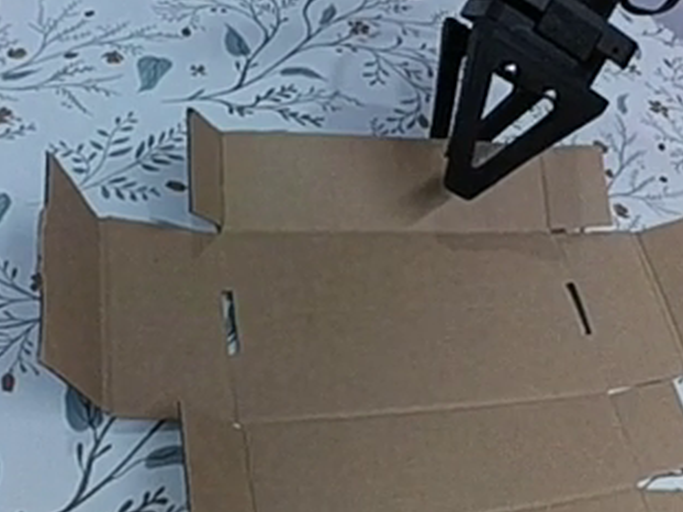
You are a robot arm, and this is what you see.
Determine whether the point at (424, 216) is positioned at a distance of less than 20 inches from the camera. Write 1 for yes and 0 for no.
1
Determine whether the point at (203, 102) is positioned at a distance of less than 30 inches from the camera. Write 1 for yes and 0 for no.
1
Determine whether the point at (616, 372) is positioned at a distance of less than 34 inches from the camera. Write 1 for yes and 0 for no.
1
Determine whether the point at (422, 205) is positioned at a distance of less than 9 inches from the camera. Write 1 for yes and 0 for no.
0
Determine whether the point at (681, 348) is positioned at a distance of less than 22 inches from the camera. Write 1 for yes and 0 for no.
1
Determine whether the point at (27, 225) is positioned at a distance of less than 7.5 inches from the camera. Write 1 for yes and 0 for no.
0
